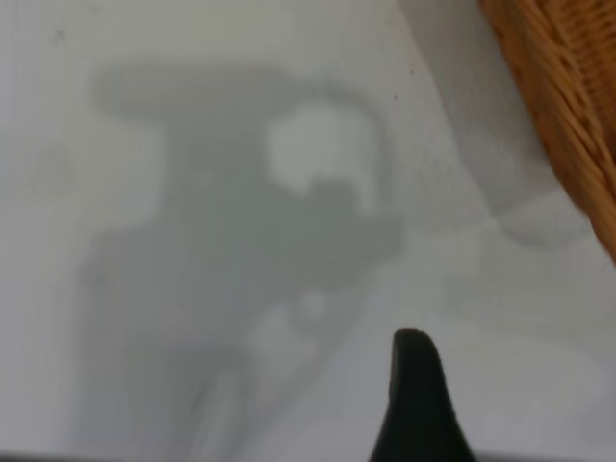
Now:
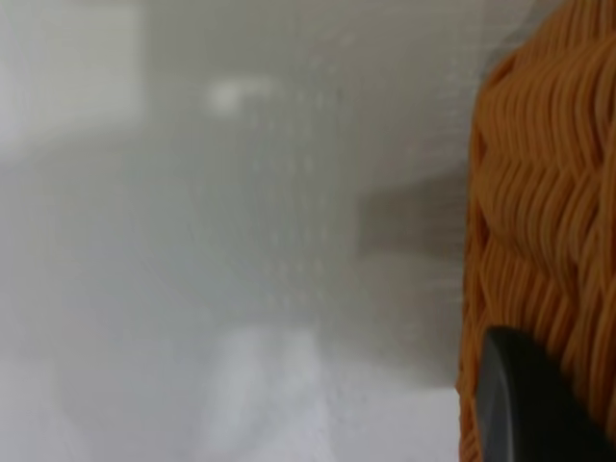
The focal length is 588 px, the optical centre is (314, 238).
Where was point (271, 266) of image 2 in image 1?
out of view
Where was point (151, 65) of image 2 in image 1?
out of view
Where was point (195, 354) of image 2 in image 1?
out of view
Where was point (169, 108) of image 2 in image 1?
out of view
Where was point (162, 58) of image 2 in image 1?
out of view
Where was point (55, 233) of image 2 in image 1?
out of view
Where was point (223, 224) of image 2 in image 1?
out of view
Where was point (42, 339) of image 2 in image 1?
out of view
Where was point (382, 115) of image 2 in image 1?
out of view
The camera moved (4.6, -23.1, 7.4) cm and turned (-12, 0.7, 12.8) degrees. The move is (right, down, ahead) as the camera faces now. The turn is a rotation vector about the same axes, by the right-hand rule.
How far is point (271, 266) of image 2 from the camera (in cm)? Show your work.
Match in image 1: out of view, so can't triangulate
Estimated depth ≈ 18.9 cm
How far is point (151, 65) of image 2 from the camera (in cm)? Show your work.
Match in image 1: out of view, so can't triangulate
Estimated depth ≈ 16.1 cm
